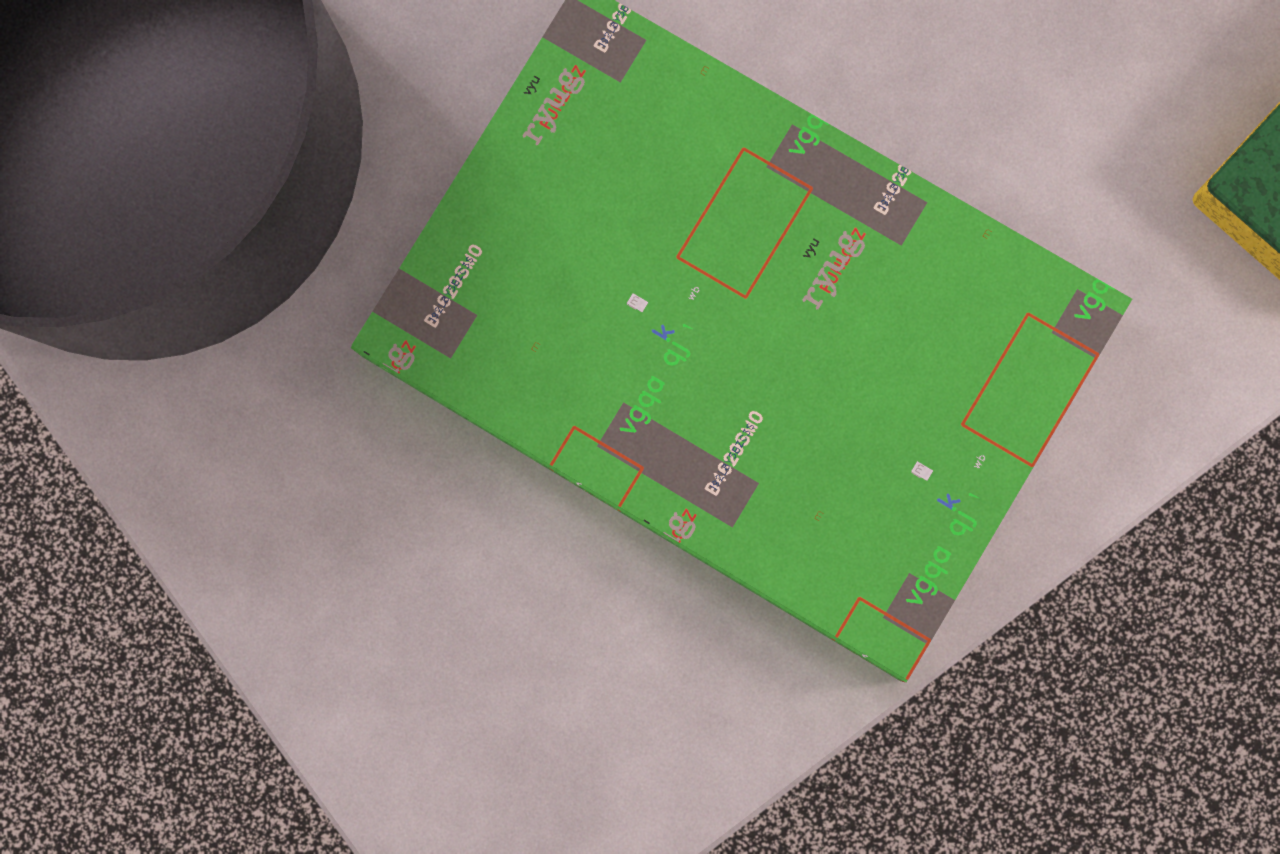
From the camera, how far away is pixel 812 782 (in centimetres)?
142.9

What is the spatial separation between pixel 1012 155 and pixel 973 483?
12.3 centimetres

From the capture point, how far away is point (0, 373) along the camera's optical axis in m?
1.483

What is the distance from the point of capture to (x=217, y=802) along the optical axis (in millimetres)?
1444

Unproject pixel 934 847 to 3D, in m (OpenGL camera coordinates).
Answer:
(0.208, -0.296, -1.421)

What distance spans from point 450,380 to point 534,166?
0.080m

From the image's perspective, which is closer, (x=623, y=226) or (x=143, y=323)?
(x=143, y=323)

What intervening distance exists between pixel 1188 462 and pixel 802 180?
0.550 ft

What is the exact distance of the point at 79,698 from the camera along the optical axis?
1.455 meters

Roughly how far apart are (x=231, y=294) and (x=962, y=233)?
249 millimetres

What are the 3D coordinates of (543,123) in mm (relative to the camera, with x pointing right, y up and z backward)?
(-34, 106, -703)

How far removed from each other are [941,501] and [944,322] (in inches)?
2.42

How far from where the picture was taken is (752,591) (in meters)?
0.699

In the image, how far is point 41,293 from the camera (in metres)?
0.725

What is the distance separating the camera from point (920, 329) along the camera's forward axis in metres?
0.691

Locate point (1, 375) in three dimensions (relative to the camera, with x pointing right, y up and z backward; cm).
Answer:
(-47.0, 3.8, -148.2)

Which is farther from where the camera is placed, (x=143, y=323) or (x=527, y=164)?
(x=527, y=164)

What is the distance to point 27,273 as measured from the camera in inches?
28.57

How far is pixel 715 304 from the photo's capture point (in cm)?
69.4

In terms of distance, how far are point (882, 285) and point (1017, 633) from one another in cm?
78.8
